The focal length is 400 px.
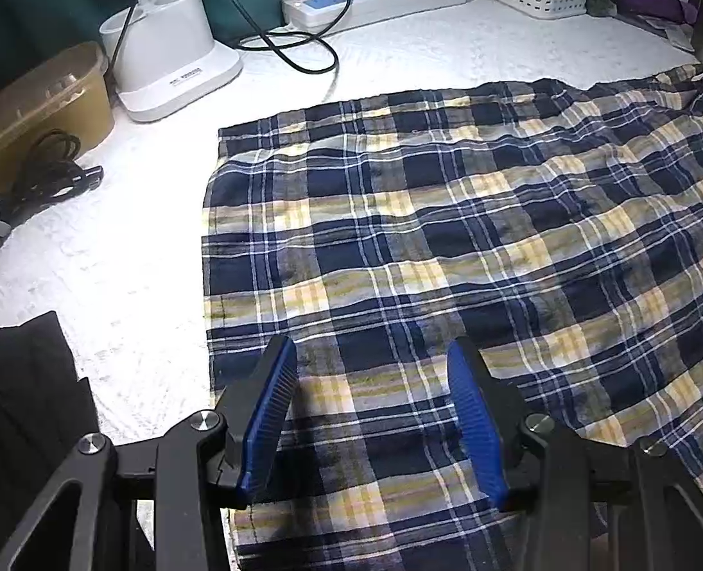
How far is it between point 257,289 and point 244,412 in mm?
83

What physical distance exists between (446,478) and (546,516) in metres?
0.073

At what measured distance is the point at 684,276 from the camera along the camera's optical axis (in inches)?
5.56

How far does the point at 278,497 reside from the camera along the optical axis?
12.2 centimetres

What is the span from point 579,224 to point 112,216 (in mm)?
257

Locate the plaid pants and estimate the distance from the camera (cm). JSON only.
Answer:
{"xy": [504, 233], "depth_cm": 16.5}

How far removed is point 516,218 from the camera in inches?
6.57

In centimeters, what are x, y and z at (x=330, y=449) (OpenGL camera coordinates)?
(-0.8, -5.8, -12.9)

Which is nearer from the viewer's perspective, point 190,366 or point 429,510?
point 429,510

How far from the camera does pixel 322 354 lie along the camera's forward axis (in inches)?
5.75

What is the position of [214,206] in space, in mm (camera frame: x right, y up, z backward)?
(-68, 38, -182)

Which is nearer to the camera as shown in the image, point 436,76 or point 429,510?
point 429,510

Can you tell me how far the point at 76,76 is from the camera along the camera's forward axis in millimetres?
208

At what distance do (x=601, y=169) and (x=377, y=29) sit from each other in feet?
0.782

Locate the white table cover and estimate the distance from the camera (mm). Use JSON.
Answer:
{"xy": [130, 271], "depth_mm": 183}

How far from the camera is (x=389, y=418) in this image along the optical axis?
133 millimetres

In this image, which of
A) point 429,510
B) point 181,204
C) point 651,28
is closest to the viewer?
point 429,510

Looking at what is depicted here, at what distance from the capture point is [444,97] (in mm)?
215

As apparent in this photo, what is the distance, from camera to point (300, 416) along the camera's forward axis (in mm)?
135
